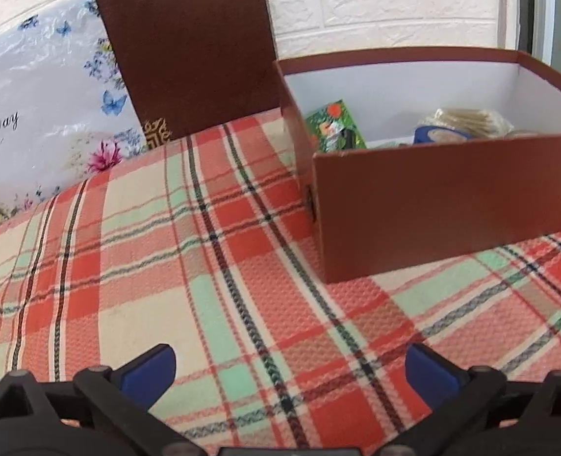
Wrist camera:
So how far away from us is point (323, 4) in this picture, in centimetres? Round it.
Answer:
47 cm
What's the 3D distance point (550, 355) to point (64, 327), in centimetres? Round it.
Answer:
36 cm
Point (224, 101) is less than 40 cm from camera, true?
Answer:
No
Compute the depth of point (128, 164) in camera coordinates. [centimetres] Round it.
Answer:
45 cm
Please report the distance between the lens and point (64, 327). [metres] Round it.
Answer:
0.26 m
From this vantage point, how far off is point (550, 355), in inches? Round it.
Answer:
7 in
